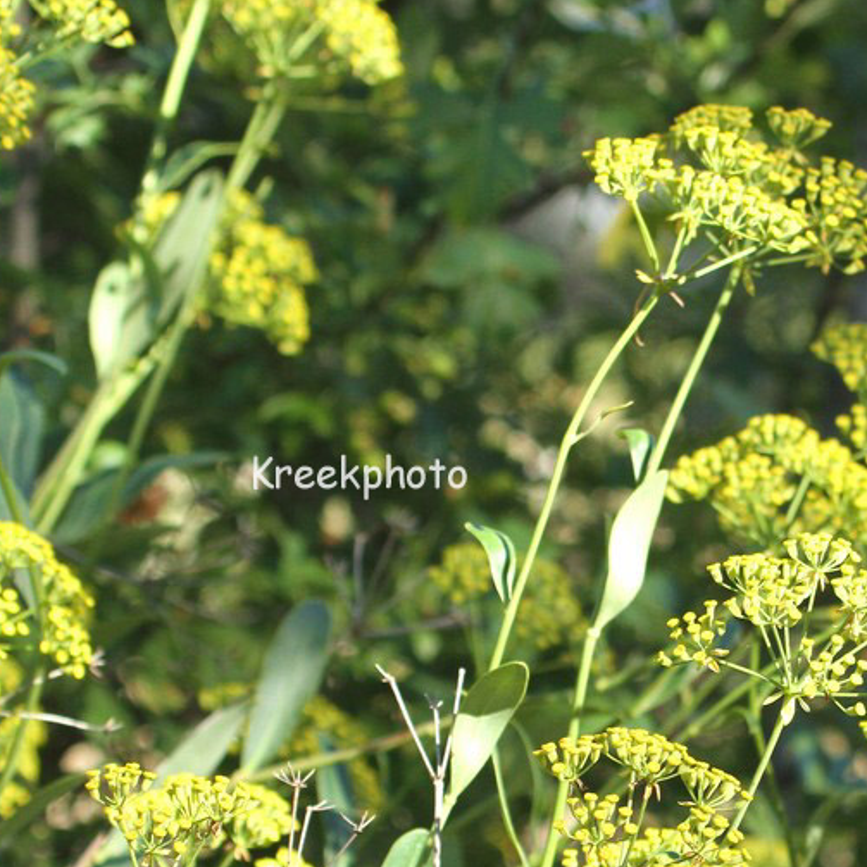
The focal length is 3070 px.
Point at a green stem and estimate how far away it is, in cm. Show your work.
Position in the image: (561, 473)
Opposite edges: (488, 669), (654, 288)
Apparent span = √((654 − 488)² + (669 − 288)²) = 416 px
Actual span ≈ 10.8 cm
Depth = focal length × actual span ÷ apparent span = 3070 × 10.8 ÷ 416 = 79.7 cm
